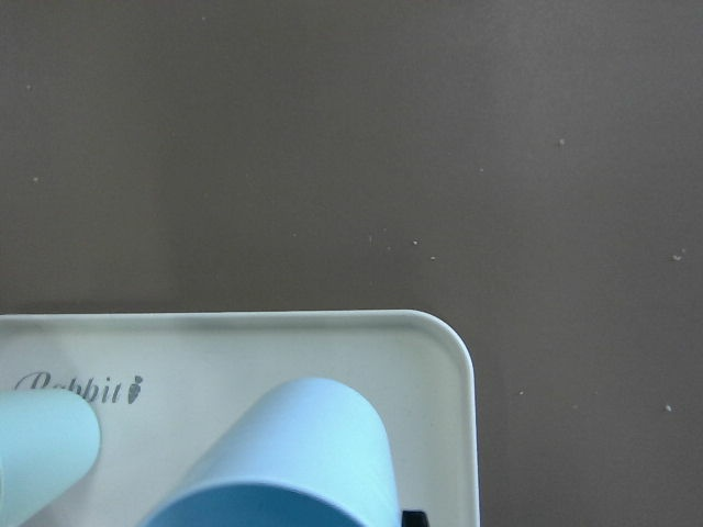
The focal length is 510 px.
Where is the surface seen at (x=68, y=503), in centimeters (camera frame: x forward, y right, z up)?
(27.0, -15.1, -12.9)

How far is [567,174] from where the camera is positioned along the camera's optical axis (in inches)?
9.98

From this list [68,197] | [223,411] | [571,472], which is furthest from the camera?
[68,197]

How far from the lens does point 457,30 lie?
26.6 centimetres

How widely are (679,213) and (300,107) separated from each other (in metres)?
0.198

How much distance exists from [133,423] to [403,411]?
0.468 ft

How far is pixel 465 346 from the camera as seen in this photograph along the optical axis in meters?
0.251

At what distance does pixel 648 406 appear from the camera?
0.790ft

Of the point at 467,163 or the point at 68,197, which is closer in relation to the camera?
the point at 467,163

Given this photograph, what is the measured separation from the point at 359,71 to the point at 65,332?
0.213 metres

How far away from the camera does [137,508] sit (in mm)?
265

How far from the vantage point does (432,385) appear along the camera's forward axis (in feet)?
0.825

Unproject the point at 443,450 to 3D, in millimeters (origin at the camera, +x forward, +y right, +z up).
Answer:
(249, 44, -92)

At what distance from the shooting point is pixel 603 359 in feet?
0.803

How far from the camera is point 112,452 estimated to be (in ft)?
0.882

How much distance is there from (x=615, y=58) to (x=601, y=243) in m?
0.094

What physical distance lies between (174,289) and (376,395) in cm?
12.1

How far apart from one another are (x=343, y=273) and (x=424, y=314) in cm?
4.6

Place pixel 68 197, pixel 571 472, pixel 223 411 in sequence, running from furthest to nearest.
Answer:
1. pixel 68 197
2. pixel 223 411
3. pixel 571 472

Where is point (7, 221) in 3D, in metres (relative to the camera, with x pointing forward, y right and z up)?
(0.288, -0.197, 0.023)

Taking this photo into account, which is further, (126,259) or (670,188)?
(126,259)

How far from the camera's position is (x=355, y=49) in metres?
0.271

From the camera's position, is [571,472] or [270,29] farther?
[270,29]
